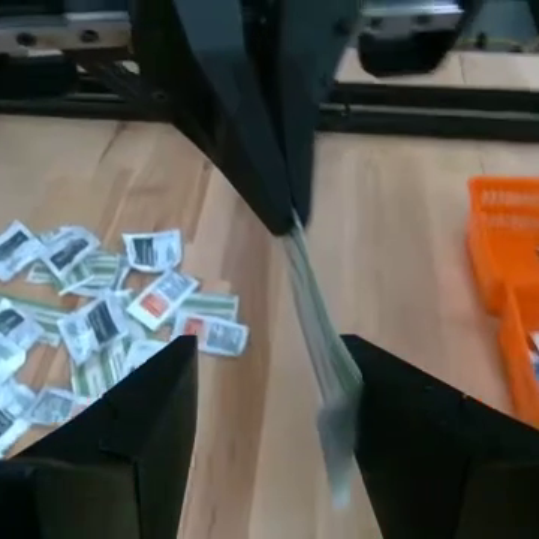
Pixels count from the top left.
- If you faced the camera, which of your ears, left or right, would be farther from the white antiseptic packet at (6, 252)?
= left
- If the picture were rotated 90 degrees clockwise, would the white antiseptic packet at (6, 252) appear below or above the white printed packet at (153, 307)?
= above
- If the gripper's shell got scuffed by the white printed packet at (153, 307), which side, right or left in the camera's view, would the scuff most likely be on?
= left
